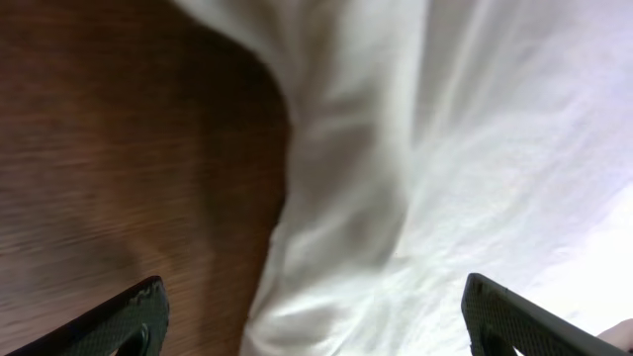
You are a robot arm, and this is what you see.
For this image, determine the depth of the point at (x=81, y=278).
roughly 9.2cm
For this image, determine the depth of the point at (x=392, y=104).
roughly 11.4cm
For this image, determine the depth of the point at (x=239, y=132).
roughly 9.8cm
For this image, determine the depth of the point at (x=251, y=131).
roughly 10.0cm
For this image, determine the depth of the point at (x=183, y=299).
roughly 11.0cm
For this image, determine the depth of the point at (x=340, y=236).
roughly 12.8cm
